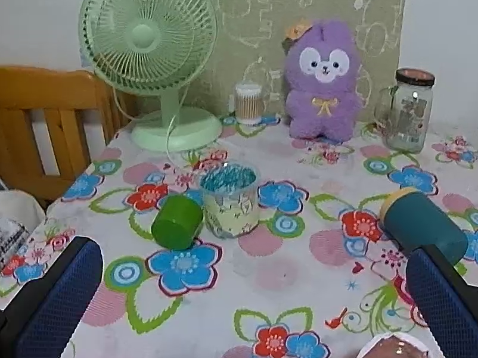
In a camera frame with z pointing forward, is the z-offset from the purple plush to the teal cup at (423, 223) positive or negative?
negative

With a depth crop keeping only points farther than some threshold, which of the teal cup at (423, 223) or the purple plush could be kept while the other is removed?
the purple plush

If a person has spotted the purple plush, is looking rightward in the picture the right advice for finding the teal cup at (423, 223)?
yes

Which way, right or left, should the robot turn its wrist to bring the green fan to the middle of the picture?
left

If the gripper drifted off the purple plush and ended up over the green fan, which way did it drift, left or right?
left

